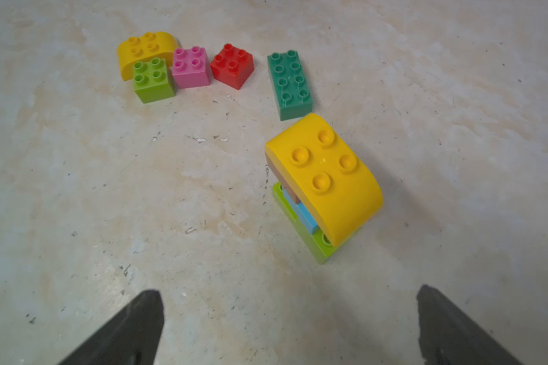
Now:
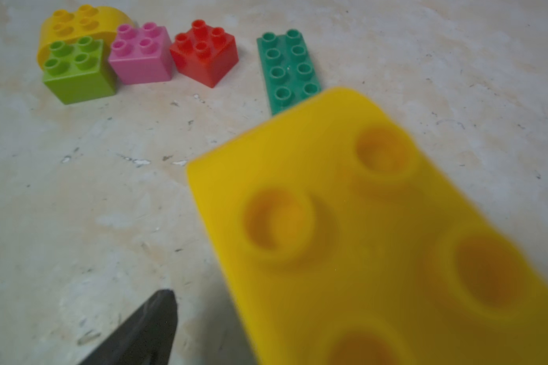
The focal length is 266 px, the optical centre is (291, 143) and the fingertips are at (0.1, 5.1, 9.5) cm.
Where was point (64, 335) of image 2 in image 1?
[177, 229]
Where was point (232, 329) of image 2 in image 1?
[263, 224]
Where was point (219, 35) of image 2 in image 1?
[243, 55]
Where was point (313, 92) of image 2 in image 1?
[304, 95]
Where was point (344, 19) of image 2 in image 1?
[327, 34]
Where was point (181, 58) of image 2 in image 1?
[216, 70]
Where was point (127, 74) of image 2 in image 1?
[183, 82]
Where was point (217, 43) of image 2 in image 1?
[242, 61]
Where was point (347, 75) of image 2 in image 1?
[328, 79]
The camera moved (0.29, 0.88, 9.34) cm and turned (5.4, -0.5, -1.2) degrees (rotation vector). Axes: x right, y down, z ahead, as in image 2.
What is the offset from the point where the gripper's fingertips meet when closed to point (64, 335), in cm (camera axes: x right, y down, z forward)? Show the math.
Match in image 1: (177, 229)
Lens distortion: small
With the camera's turn undone = (177, 229) rotated by (-5.4, 0.5, 1.2) degrees = (174, 255)
Parallax in x = 174 - 64 = 110 px
Pixels from centre = 174 - 291 = -117 px
Depth = (focal length * move right - pixels from centre * move ahead) / parallax = (266 * 0.29 - (-117) * 9.34) / 110 = (77.14 - (-1092.78)) / 110 = 1169.92 / 110 = 10.6 cm
Right of the camera ≈ -9.1 cm
Down from the camera ≈ 7.1 cm
Offset = (right, down, depth) - fingertips = (-9.1, 7.1, 10.6) - (0.1, 5.1, 9.5) = (-9.2, 2.0, 1.1) cm
Between the fingers? no
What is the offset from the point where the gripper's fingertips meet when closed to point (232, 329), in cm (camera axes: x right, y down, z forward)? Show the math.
Match in image 1: (263, 224)
Lens distortion: small
With the camera's turn undone = (263, 224) rotated by (-5.4, 0.5, 1.2) degrees = (262, 252)
Parallax in y = 252 - 329 = -77 px
Pixels from centre = 252 - 143 = 109 px
Depth = (focal length * move down - pixels from centre * move ahead) / parallax = (266 * 0.88 - 109 * 9.34) / (-77) = (234.08 - 1018.06) / (-77) = -783.98 / (-77) = 10.2 cm
Right of the camera ≈ -2.3 cm
Down from the camera ≈ 6.6 cm
Offset = (right, down, depth) - fingertips = (-2.3, 6.6, 10.2) - (0.1, 5.1, 9.5) = (-2.4, 1.5, 0.7) cm
Between the fingers? maybe
